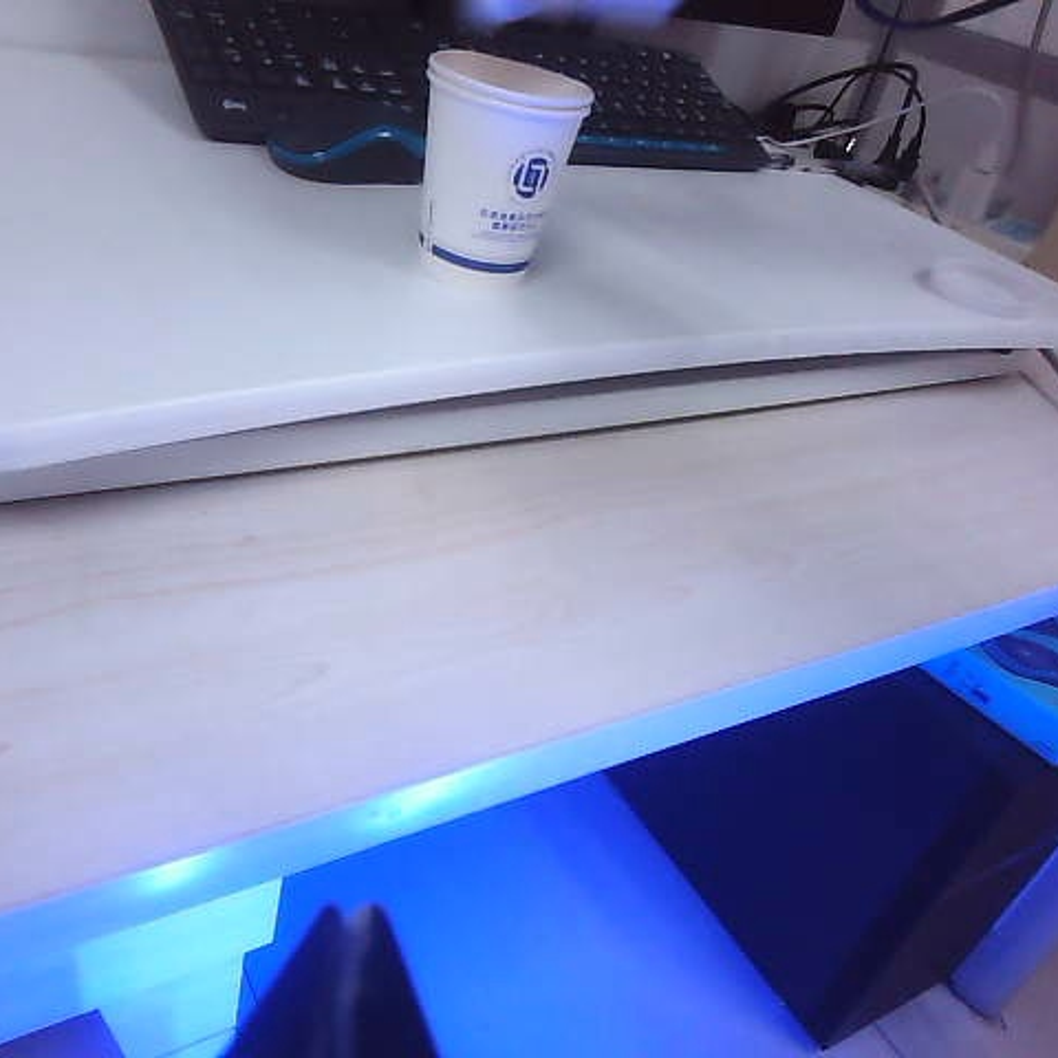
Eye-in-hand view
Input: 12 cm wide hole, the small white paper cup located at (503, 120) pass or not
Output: Yes
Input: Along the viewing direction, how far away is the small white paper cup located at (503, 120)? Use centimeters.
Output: Maybe 43 cm.
